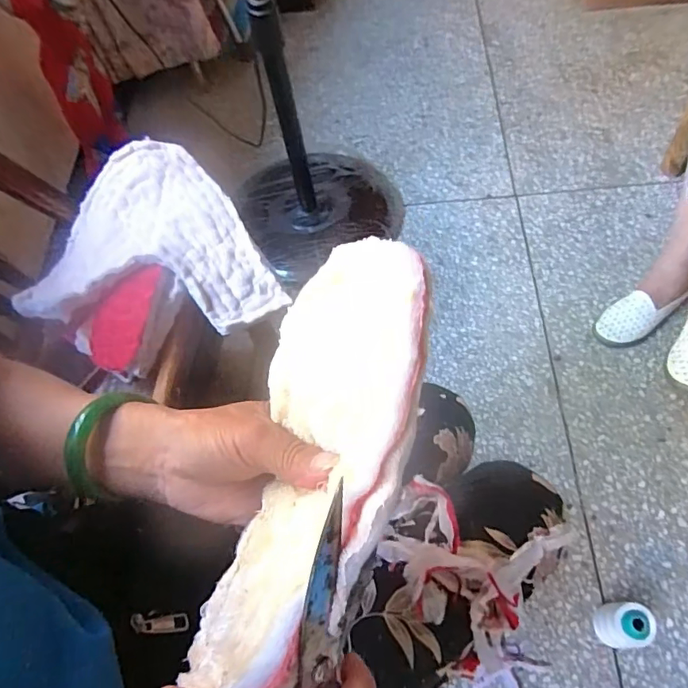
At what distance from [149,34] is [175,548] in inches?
55.05

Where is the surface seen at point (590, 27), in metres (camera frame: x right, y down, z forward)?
(0.696, -0.878, 1.447)

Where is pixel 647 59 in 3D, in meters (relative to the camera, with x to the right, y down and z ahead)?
(0.815, -0.752, 1.358)

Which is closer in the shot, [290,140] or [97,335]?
[97,335]

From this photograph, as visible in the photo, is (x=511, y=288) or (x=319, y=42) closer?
(x=511, y=288)

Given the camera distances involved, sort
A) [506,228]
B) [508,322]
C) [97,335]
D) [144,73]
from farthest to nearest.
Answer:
[144,73], [506,228], [508,322], [97,335]

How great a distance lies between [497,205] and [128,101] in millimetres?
1020

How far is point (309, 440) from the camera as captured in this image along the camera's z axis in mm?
264

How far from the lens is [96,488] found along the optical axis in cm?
30.5

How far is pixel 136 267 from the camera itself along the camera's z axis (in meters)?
0.676

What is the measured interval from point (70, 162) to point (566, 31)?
1.339 metres

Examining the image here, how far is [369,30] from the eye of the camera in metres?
1.582

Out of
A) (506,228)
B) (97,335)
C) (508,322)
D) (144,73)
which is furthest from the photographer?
(144,73)

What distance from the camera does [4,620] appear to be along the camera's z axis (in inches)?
10.04

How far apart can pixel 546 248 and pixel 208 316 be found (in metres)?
0.756

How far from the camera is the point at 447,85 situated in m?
1.415

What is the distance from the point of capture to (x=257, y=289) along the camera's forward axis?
0.699 metres

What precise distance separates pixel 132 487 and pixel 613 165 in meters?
1.275

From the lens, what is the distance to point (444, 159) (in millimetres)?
1272

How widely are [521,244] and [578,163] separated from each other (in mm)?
294

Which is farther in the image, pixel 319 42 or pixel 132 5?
pixel 319 42

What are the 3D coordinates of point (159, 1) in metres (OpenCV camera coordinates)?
(-0.434, -0.810, 1.330)

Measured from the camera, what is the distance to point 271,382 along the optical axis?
278 millimetres
